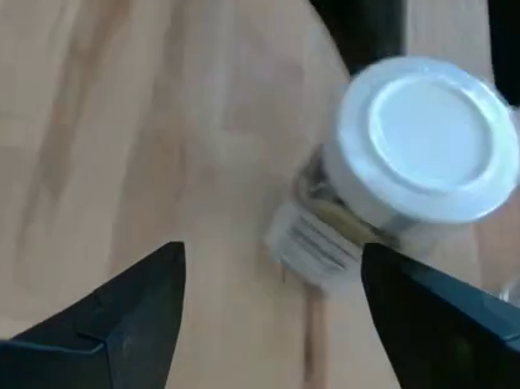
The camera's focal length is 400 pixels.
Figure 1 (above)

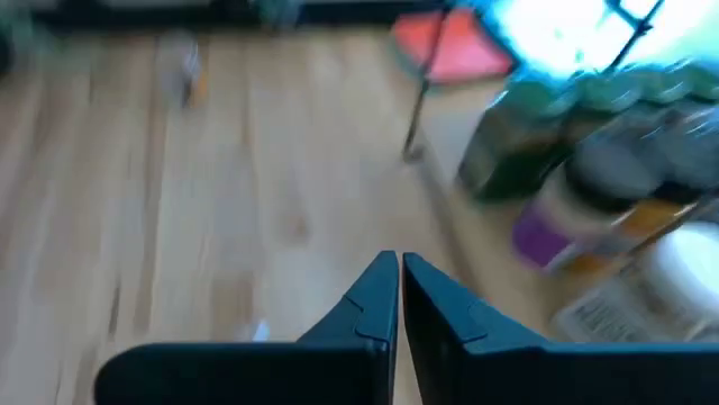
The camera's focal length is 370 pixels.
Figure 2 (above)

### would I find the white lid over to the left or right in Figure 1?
right

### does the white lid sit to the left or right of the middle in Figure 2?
right

